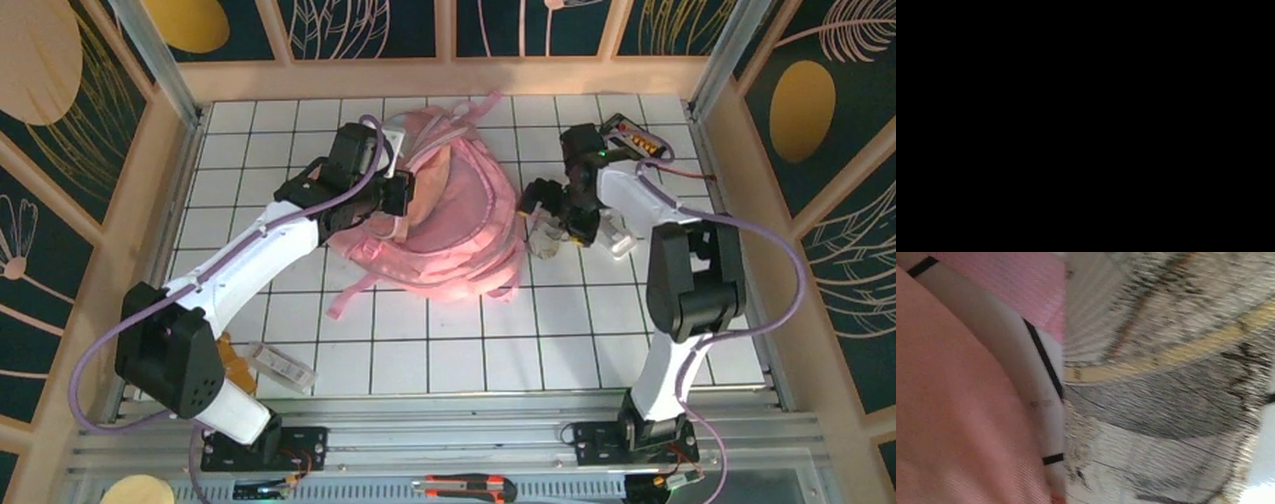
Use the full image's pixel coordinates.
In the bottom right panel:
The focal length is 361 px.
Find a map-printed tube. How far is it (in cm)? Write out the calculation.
Position in the image: (1169, 368)
Opposite edges: (1064, 374), (1270, 380)
Apparent span = sqrt((1270 - 1064)**2 + (380 - 374)**2) = 206 px
Actual span ~ 5.9 cm
Depth = focal length * actual span / apparent span = 361 * 5.9 / 206 = 10.3 cm
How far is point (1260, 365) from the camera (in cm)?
9.7
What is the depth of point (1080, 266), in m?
0.096
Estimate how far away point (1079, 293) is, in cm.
9.9
